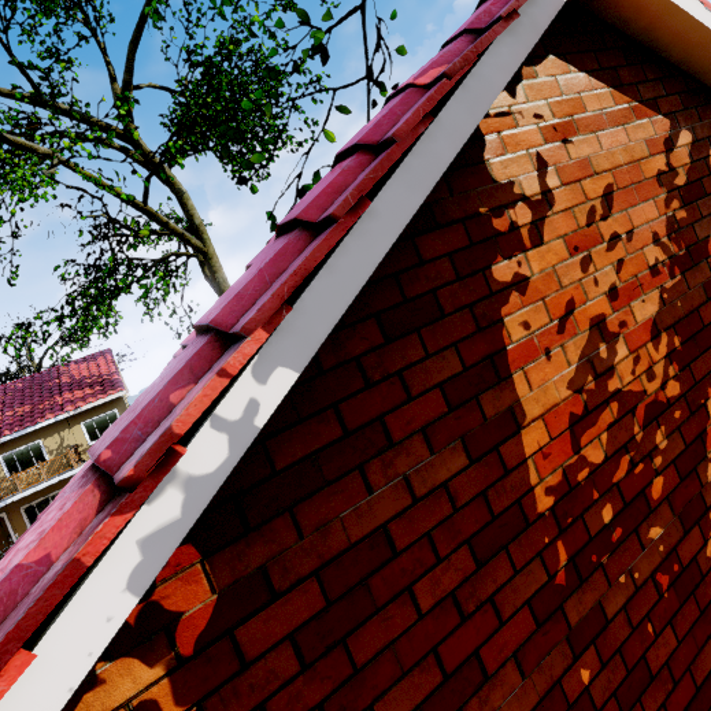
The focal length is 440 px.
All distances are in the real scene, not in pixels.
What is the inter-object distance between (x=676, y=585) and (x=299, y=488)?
85.2 inches

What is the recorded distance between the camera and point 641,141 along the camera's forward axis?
9.12ft

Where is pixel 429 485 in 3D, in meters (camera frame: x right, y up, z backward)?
(0.29, -0.52, -1.82)

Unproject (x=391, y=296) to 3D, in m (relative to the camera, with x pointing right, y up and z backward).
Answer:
(0.15, 0.25, -1.83)

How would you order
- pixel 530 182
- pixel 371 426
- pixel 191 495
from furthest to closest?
pixel 530 182, pixel 371 426, pixel 191 495

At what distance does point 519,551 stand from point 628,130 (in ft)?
8.48

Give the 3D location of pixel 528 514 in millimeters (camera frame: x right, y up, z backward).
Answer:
(762, -698, -2037)

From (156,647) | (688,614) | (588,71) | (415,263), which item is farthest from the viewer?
(588,71)

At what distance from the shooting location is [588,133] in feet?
8.36

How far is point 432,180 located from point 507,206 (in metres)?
0.76

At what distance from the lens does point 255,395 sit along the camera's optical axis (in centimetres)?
125

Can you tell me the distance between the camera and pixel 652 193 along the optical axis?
2764mm

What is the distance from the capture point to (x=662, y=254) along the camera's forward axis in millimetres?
2730

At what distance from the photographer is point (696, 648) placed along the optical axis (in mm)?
2446

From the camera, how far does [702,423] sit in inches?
106

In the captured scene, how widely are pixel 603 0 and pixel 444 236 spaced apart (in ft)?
6.77

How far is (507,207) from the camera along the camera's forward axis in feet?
7.18

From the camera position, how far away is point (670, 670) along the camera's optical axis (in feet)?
7.68

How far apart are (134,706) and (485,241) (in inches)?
84.5

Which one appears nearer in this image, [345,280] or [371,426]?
[345,280]

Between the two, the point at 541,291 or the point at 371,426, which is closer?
the point at 371,426

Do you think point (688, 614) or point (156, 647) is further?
point (688, 614)

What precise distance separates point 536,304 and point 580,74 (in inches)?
61.5
